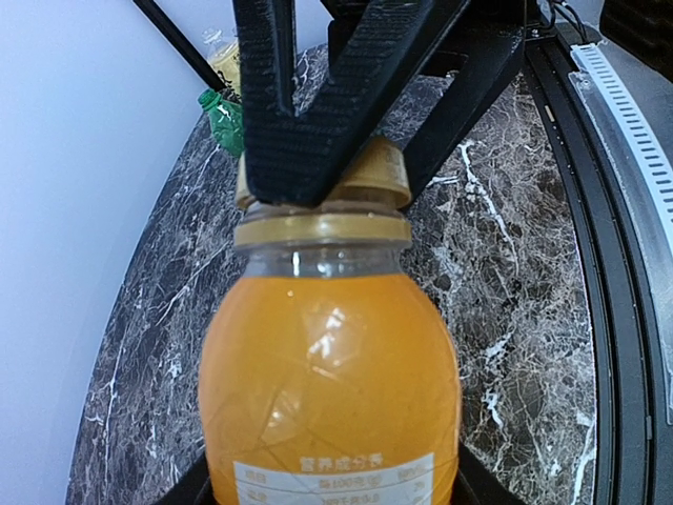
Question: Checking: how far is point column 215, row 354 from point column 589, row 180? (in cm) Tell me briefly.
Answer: Straight-line distance, point column 215, row 354 to point column 589, row 180: 36.2 cm.

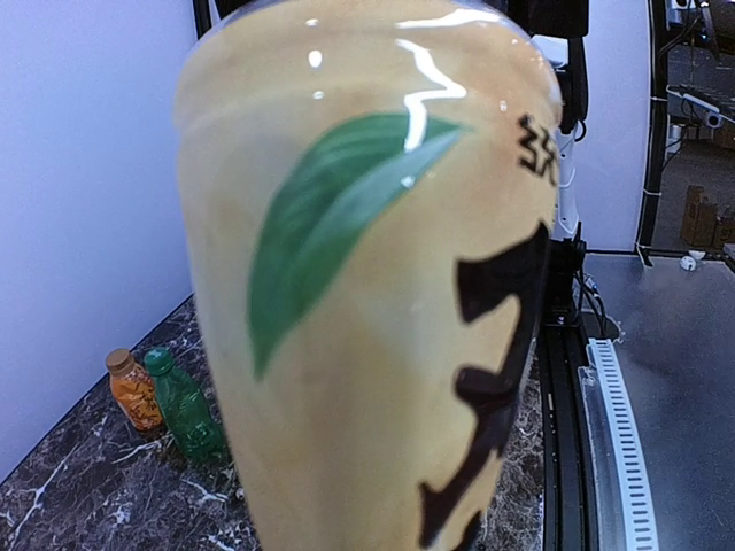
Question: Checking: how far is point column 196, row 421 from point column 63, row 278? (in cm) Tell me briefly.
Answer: Straight-line distance, point column 196, row 421 to point column 63, row 278: 38.5 cm.

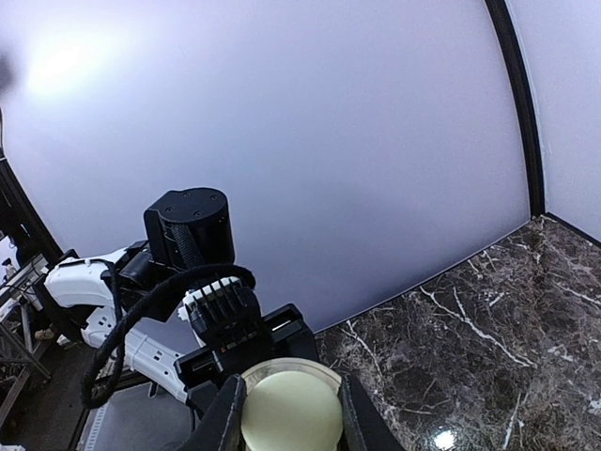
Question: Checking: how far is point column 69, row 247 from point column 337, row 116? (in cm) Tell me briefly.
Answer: Straight-line distance, point column 69, row 247 to point column 337, row 116: 57.7 cm.

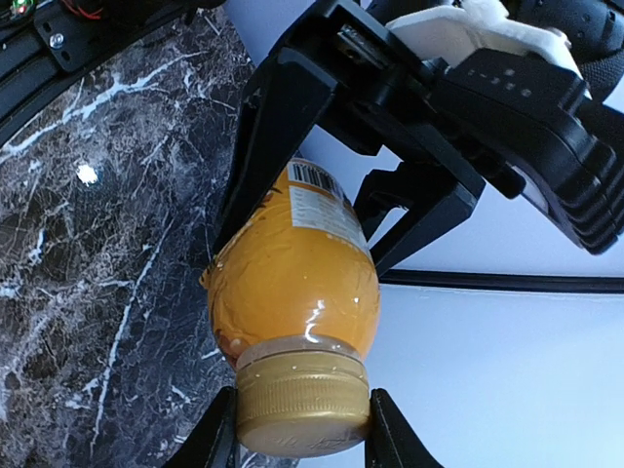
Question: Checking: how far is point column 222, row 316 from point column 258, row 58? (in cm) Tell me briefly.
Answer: Straight-line distance, point column 222, row 316 to point column 258, row 58: 49.4 cm.

